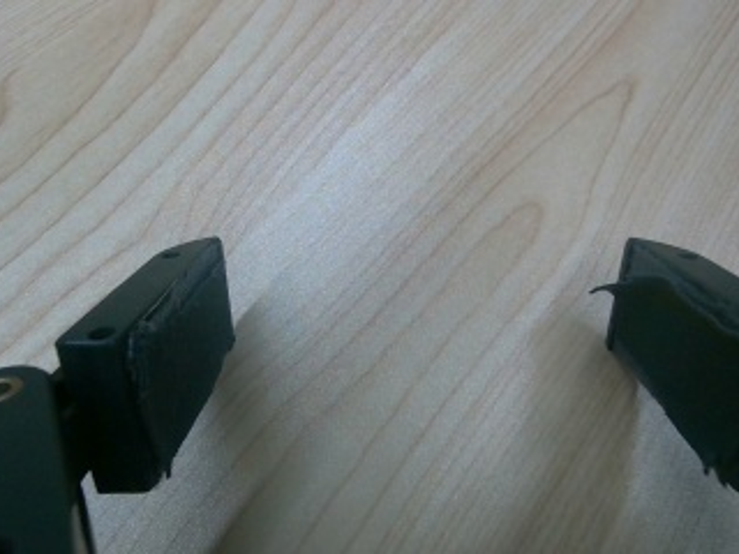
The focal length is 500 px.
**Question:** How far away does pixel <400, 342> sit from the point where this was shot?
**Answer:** About 10.1 cm

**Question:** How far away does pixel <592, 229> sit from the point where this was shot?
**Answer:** About 11.1 cm

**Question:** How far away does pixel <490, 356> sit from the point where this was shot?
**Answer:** About 9.9 cm

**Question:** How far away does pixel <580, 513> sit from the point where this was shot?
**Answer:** About 8.7 cm

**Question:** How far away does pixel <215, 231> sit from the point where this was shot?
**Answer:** About 11.4 cm

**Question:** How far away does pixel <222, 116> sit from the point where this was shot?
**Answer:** About 12.8 cm

